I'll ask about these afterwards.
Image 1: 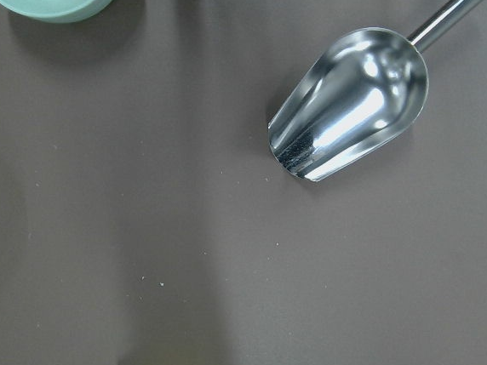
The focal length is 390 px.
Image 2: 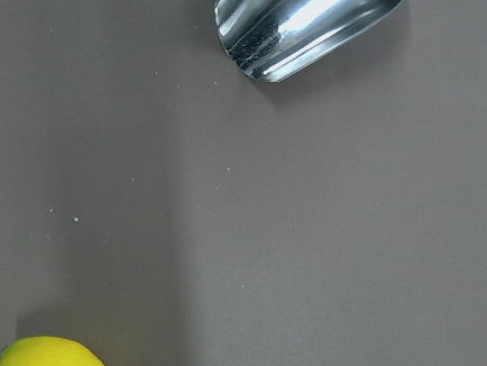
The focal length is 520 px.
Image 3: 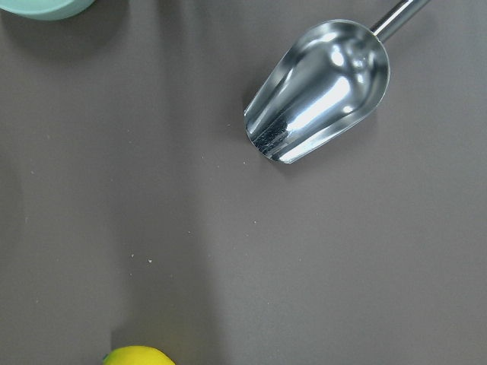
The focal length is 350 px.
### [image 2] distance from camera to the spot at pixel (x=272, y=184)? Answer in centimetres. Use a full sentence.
The spot at pixel (x=272, y=184) has a depth from the camera of 38 cm.

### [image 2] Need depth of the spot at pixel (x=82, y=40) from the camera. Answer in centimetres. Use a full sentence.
The distance between the lens and the spot at pixel (x=82, y=40) is 38 cm.

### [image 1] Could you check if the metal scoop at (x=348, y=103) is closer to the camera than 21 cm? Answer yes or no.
No.

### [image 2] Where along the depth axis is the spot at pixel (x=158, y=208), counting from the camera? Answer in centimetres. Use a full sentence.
The depth of the spot at pixel (x=158, y=208) is 38 cm.

